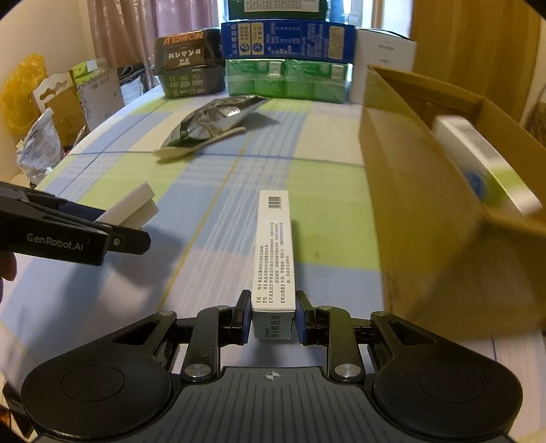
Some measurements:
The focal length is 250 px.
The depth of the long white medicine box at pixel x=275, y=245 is 0.155 m.
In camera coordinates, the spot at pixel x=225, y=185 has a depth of 0.306 m.
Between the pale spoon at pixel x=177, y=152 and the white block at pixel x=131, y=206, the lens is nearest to the white block.
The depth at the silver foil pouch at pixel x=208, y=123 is 0.364 m.
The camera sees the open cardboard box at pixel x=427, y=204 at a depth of 0.127 m.
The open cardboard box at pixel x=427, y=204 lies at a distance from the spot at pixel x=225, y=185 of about 0.235 m.
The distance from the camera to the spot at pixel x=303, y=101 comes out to 0.500 m.
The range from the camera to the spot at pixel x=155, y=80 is 1.351 m.
